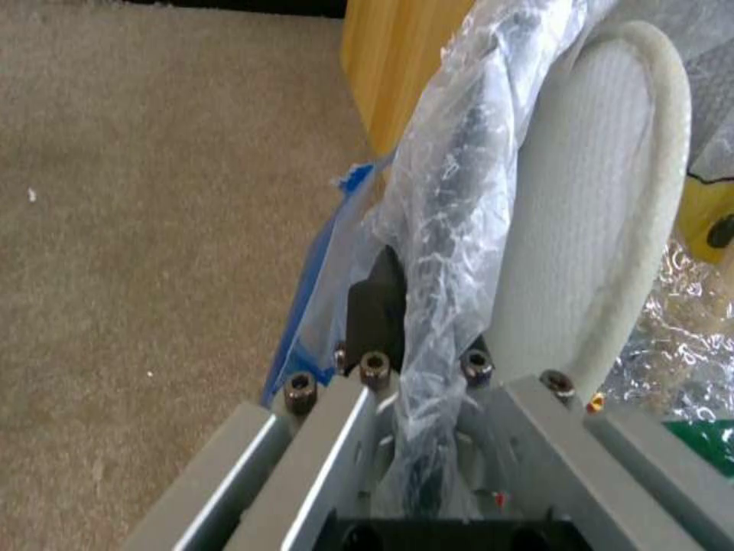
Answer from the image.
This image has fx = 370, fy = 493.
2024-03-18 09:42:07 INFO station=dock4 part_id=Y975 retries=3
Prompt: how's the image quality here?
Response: it's reasonably lit but a bit soft and grainy, with bright glare on the shiny bits.

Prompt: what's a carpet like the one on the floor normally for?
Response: covering floors and making them softer

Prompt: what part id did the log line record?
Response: Y975

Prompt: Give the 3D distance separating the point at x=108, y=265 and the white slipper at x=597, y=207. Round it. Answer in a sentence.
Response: The distance of the point at x=108, y=265 from the white slipper at x=597, y=207 is about 49 cm.

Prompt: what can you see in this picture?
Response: there's a metal gripper, crinkly clear plastic wrapping, a white oval padded item, something blue-edged, a wooden-looking surface and a beige carpet.

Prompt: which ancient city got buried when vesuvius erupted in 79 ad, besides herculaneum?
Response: pompeii was buried by that eruption.

